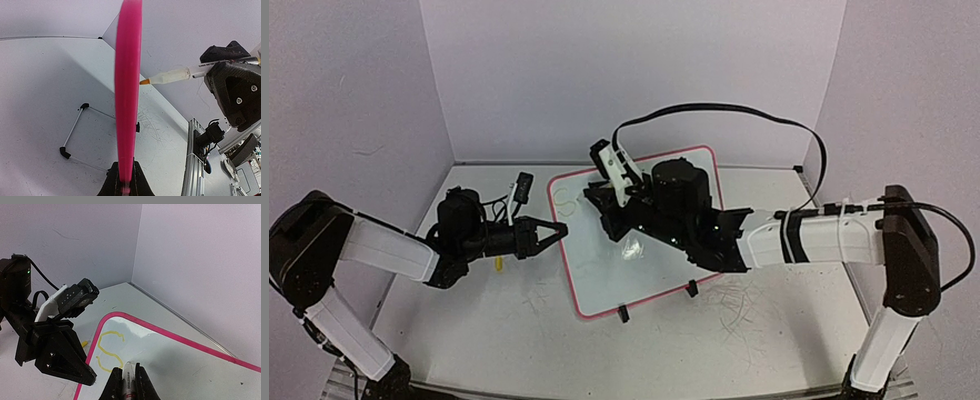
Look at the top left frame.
The surface at <57, 82> is how far from the camera?
roughly 33.9 cm
Depth of the surface at <150, 18> from the viewer?
roughly 68.3 cm
Give me the range from the camera to the surface at <48, 95>.
roughly 29.4 cm
Which has the larger distance to the camera, the surface at <27, 128> or the surface at <145, 112>?
the surface at <145, 112>
